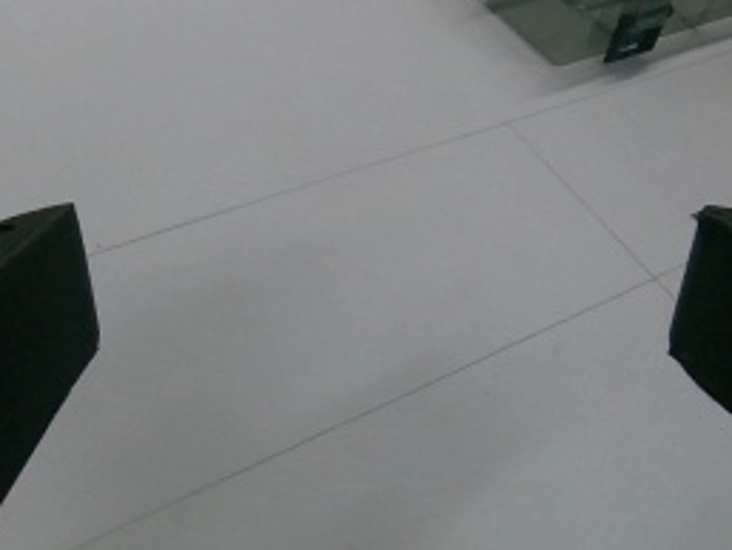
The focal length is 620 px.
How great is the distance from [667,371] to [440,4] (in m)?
0.22

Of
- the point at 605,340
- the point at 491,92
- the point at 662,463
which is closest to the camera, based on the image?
the point at 662,463

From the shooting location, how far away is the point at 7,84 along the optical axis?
0.844 ft

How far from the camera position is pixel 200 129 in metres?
0.25

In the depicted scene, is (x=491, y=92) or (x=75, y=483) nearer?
(x=75, y=483)

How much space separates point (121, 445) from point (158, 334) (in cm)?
3.7

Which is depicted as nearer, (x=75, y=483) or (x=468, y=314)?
(x=75, y=483)

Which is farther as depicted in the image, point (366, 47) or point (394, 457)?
point (366, 47)

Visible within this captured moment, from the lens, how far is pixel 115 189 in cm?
22.9

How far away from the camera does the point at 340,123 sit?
0.862ft

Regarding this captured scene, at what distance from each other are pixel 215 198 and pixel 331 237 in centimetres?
4.7

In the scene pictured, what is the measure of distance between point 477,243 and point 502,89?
95mm

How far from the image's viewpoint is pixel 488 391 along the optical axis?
194 mm

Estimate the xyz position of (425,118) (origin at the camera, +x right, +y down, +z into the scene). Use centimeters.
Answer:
(2.6, -6.8, 27.0)

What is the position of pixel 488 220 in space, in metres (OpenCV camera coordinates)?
(0.046, -0.021, 0.237)

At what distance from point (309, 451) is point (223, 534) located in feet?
0.10

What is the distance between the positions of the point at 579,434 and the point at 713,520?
42 mm

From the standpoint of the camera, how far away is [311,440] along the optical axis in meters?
0.18

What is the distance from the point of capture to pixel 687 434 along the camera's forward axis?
192mm

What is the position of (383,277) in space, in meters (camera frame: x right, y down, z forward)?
(0.006, 0.001, 0.217)

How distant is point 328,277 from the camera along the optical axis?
8.44 inches

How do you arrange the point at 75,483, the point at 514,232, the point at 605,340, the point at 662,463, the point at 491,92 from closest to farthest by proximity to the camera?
the point at 75,483 < the point at 662,463 < the point at 605,340 < the point at 514,232 < the point at 491,92

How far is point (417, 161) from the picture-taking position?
0.25 m
